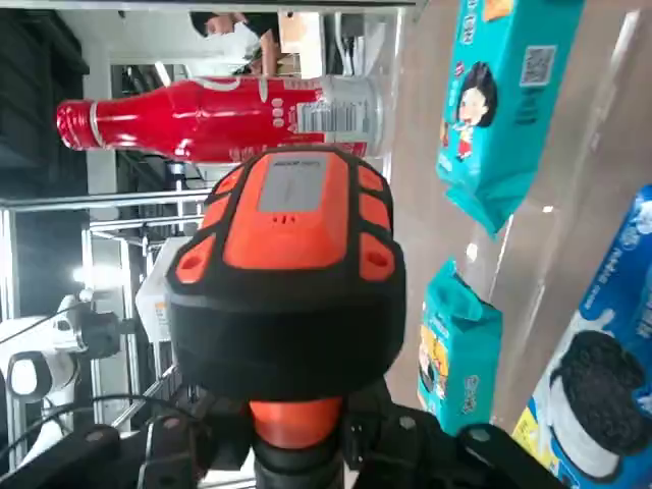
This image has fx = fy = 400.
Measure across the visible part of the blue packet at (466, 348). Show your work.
Real size ~ 5.1 cm
Endpoints: (420, 344), (499, 351)
Size in the image = sqrt((499 - 420)**2 + (351 - 344)**2) = 79 px
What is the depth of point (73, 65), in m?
5.391
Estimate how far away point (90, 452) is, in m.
0.090
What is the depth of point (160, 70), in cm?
587.2
